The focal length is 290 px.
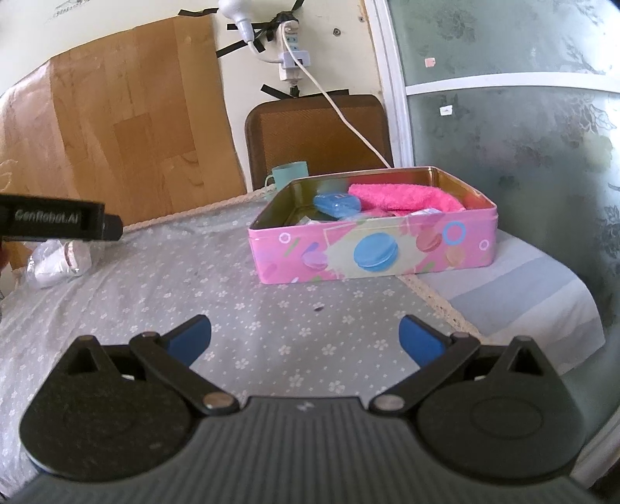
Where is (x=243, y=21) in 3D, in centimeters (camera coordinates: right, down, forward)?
(-12.2, -45.1, 44.0)

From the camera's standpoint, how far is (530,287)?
237mm

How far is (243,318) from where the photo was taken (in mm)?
277

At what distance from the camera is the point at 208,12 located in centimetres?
46.1

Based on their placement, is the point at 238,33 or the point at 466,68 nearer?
the point at 466,68

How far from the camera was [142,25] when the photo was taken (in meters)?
0.417

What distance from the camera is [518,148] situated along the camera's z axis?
1.167 feet

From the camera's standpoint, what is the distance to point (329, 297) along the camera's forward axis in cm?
28.8

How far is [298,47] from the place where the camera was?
1.726 feet

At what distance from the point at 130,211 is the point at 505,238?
71.8 cm

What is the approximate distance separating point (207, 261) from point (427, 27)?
0.620m

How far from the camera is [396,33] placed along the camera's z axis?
1.709 ft

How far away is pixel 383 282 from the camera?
0.966 ft

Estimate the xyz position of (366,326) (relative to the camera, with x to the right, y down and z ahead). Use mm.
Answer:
(54, 68, 243)

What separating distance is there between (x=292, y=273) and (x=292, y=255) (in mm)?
23

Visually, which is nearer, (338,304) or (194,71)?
(338,304)

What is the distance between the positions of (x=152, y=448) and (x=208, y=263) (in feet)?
1.311

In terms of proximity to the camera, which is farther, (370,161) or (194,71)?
(370,161)

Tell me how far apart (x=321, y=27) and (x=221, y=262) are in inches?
23.24

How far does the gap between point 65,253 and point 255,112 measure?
20.08 inches

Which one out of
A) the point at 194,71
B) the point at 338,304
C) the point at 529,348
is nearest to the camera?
the point at 529,348

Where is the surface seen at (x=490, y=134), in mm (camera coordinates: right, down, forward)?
(324, -197, 400)

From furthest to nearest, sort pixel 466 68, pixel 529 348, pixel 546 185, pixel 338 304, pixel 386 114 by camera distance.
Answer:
pixel 386 114 > pixel 466 68 > pixel 546 185 > pixel 338 304 > pixel 529 348
